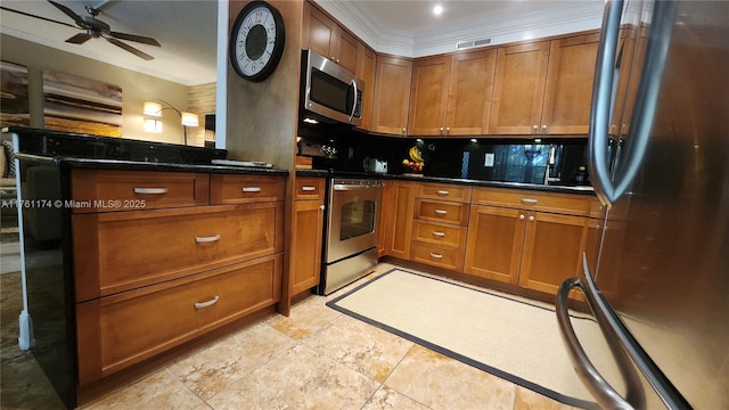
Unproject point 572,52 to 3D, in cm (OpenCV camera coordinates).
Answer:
(163, -119, 221)

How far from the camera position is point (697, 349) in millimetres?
302

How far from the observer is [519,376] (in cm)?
130

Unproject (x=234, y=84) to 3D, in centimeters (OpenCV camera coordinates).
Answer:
(-85, -79, 185)

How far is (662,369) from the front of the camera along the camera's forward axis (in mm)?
351

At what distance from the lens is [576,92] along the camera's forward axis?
7.24 ft

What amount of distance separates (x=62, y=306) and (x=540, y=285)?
8.56 feet

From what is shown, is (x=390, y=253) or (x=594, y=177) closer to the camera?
(x=594, y=177)

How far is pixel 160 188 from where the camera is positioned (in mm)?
1103

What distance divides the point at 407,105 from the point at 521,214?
150 cm

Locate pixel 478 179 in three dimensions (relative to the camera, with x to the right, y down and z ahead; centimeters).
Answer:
(113, -25, 279)

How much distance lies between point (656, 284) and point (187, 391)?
56.7 inches

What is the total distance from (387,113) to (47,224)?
247 centimetres

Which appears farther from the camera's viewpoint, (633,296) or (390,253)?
(390,253)

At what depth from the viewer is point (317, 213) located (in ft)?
6.15

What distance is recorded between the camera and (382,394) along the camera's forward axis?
1148 mm

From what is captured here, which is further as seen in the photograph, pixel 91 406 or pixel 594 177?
pixel 91 406

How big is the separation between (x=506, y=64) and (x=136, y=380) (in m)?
3.15

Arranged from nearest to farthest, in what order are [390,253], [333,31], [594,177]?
1. [594,177]
2. [333,31]
3. [390,253]

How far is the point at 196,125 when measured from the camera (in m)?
4.91

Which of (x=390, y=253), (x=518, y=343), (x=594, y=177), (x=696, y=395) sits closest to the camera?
(x=696, y=395)

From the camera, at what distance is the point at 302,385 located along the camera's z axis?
117 cm

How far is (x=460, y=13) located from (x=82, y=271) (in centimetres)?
291
